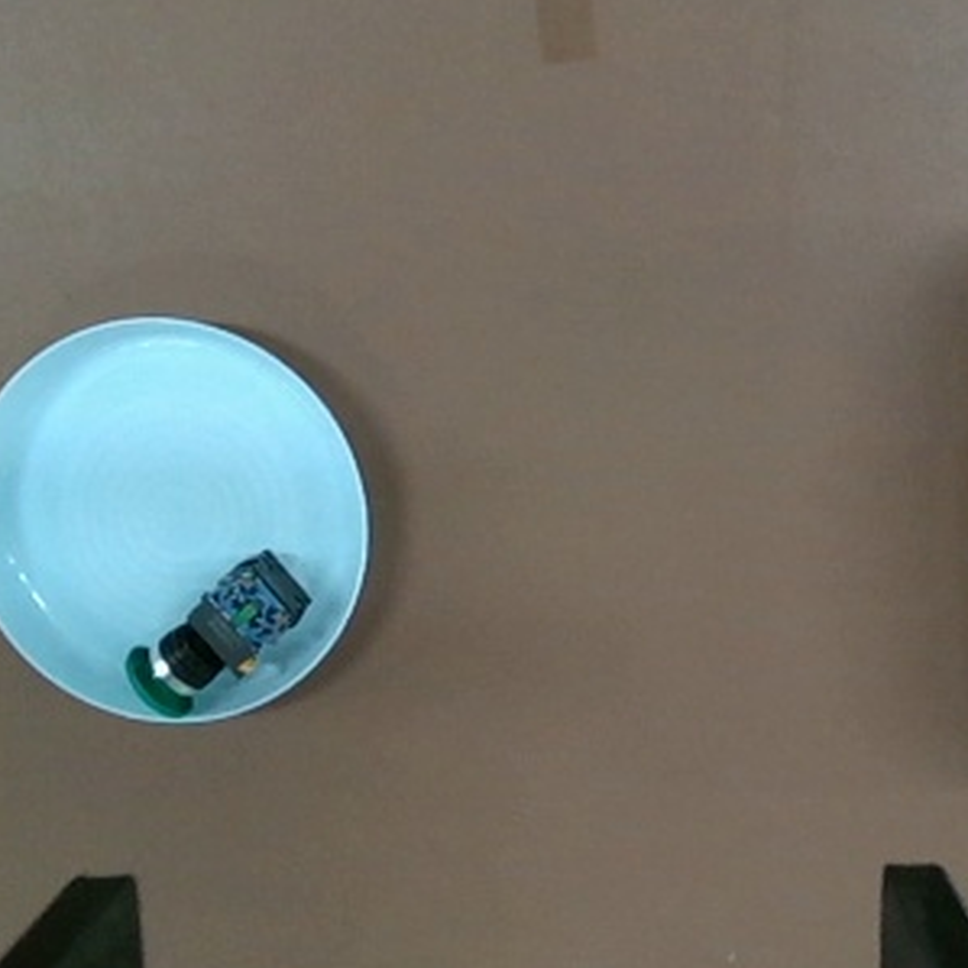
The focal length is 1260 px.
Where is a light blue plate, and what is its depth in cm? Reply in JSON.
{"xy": [98, 474], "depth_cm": 57.2}
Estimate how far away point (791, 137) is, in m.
0.54
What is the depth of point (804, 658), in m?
0.57
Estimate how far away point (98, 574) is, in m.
0.58
